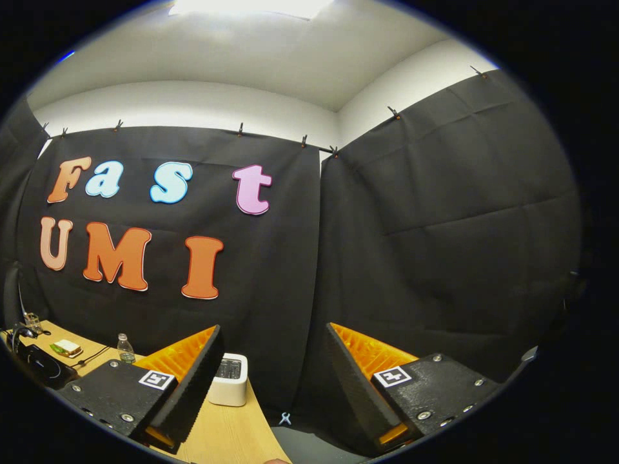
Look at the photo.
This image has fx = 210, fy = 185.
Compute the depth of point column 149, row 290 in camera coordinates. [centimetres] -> Approx. 64.2 cm.
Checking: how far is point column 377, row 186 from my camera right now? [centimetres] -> Approx. 77.2 cm.
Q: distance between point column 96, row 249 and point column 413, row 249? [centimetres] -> Approx. 125.1 cm.
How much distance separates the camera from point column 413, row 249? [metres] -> Approx. 0.579 m.
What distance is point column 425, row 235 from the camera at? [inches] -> Approx. 21.6 in.
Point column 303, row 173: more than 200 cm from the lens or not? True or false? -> False.
